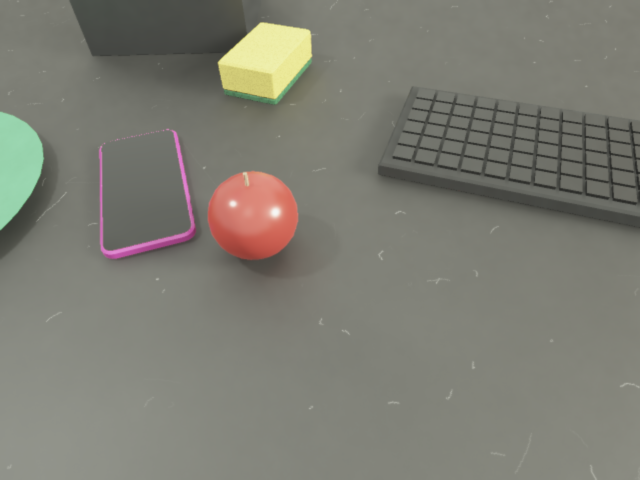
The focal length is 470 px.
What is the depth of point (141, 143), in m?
0.437
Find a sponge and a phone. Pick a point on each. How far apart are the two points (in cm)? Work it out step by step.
Sponge: at (266, 63), depth ≈ 46.9 cm
Phone: at (143, 194), depth ≈ 39.0 cm
Gap across the image ≈ 16.6 cm
Depth gap = 46.9 − 39.0 = 7.9 cm
Straight-line distance = √(gap across the image² + depth gap²) = √(16.6² + 7.9²) = 18.4 cm
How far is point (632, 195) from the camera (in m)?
0.357
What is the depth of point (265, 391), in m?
0.282
